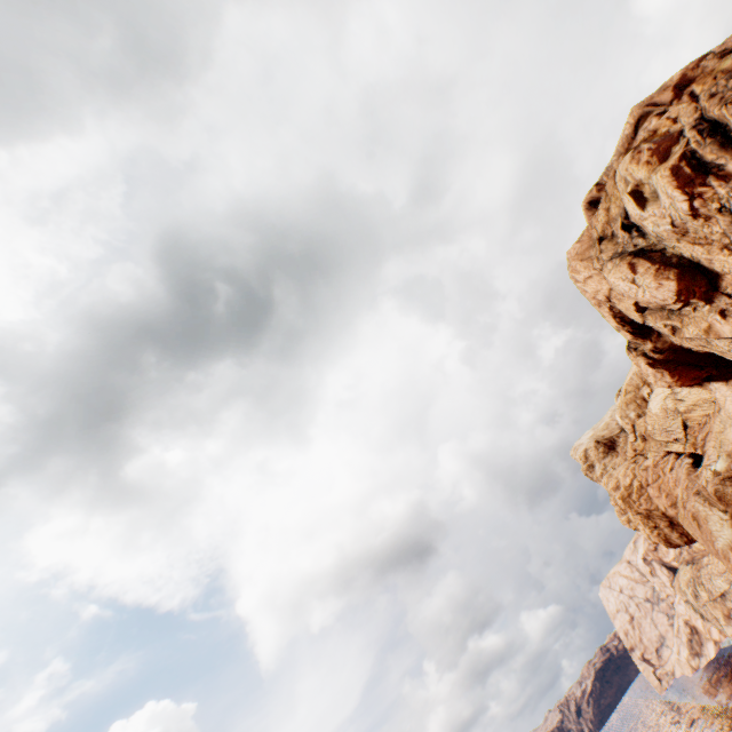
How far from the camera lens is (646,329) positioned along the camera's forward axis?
21.8m

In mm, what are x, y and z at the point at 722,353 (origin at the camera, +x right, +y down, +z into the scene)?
(16701, -563, 17156)

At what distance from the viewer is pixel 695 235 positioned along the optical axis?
590 inches

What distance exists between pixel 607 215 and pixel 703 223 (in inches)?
275

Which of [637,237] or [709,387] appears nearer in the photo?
[637,237]

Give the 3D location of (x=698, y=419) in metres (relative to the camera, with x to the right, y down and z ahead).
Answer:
(48.11, 7.70, 53.00)

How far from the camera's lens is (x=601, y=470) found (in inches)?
2793

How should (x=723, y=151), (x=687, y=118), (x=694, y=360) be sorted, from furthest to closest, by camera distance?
(x=694, y=360)
(x=687, y=118)
(x=723, y=151)

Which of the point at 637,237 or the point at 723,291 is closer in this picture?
the point at 723,291

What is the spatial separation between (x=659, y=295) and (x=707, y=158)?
5.40 metres

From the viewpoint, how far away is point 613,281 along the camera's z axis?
17406 mm

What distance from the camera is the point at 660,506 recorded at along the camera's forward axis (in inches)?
2192

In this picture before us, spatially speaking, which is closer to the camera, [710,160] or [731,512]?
[710,160]

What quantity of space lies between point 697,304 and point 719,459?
12.0 m

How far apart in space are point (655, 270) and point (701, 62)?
14.9m

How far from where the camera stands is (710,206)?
14273 mm

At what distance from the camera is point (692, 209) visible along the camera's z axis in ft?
47.9

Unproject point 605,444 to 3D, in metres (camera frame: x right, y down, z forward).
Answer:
(46.61, 15.24, 71.19)

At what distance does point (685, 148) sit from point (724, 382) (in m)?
13.1

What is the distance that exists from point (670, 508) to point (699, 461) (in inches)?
1506

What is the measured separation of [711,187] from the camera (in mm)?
14070

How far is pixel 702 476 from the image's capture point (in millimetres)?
22359

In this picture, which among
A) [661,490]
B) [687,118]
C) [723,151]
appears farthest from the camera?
[661,490]
